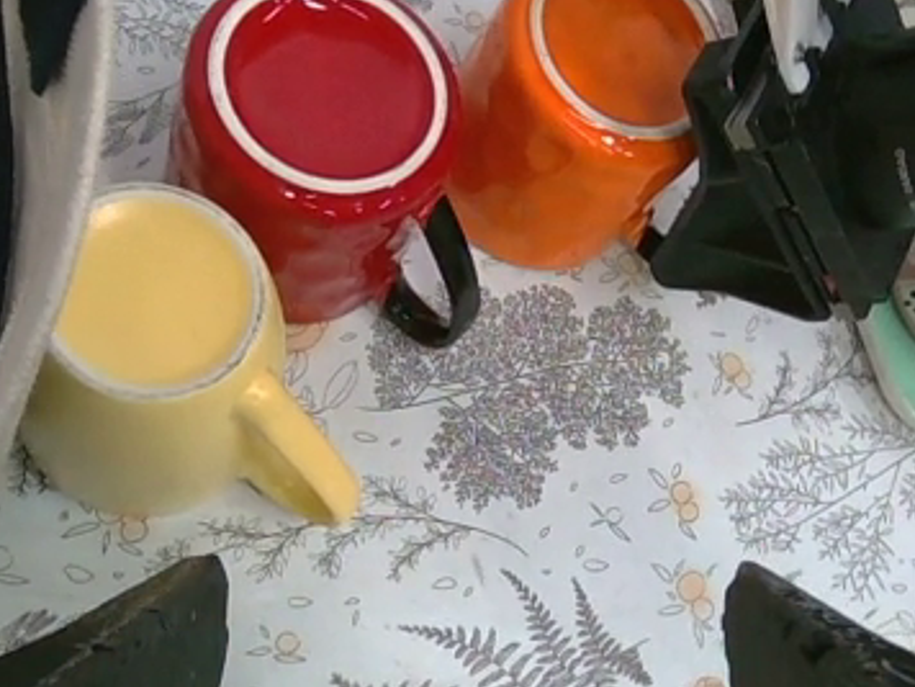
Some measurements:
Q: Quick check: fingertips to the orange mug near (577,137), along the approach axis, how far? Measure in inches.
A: The orange mug near (577,137) is 7.7 inches ahead.
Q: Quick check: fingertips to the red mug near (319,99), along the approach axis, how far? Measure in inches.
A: The red mug near (319,99) is 7.1 inches ahead.
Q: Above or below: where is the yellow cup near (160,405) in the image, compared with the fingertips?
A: In the image, the yellow cup near (160,405) is above the fingertips.
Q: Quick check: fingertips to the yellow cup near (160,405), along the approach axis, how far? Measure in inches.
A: The yellow cup near (160,405) is 3.2 inches ahead.
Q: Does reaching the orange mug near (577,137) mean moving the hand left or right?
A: Confirmed: right.
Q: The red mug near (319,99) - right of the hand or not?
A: No
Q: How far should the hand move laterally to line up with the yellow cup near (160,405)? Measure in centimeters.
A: About 7.5 centimeters to the left, I think.
